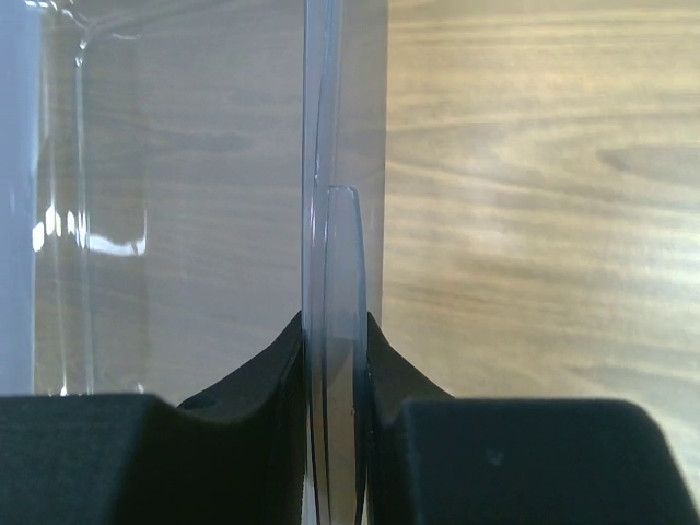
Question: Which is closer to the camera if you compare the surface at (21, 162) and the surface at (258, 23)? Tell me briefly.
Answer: The surface at (258, 23), I think.

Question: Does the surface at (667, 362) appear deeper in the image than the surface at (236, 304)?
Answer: no

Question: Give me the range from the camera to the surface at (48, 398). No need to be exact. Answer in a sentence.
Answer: That's 3 centimeters.

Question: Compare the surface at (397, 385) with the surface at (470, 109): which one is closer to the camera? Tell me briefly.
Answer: The surface at (397, 385), I think.

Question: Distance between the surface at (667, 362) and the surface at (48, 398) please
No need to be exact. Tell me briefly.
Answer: 21 centimeters

